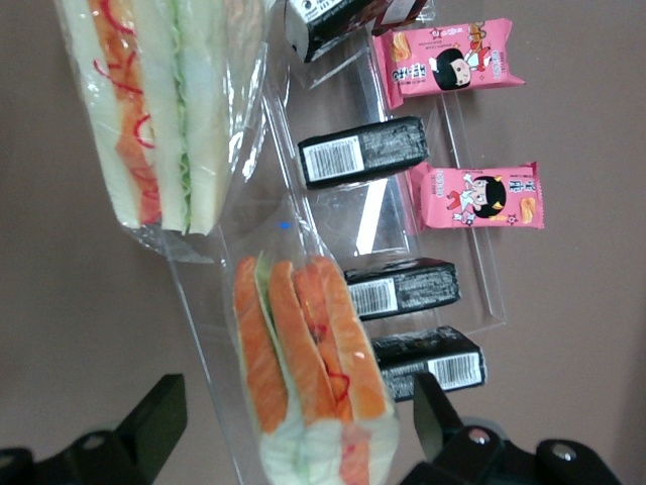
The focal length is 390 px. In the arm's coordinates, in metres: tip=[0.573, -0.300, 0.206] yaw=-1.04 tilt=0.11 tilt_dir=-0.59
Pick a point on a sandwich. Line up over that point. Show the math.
Sandwich: pixel (321, 406)
Going straight down, the gripper lands at: (303, 376)
Error right in the image ≈ 0.005 m
Error up in the image ≈ 0.008 m (as if seen from straight overhead; perspective puts the point's pixel below the landing spot)
Image right, in the arm's axes = (cos(yaw), sin(yaw)) = (cos(-1.04), sin(-1.04)) = (0.506, -0.862)
Image up, in the arm's axes = (-sin(yaw), cos(yaw)) = (0.862, 0.506)
Move = error right × image right + error up × image up = 0.005 × (0.506, -0.862) + 0.008 × (0.862, 0.506) = (0.009, 0.000) m
Goal = tip + move = (0.573, -0.300) + (0.009, 0.000) = (0.582, -0.300) m
Length of the move = √(0.009² + 0.000²) = 0.009 m
Lined up to begin with (within 0.02 m)? 0.009 < 0.02, so yes
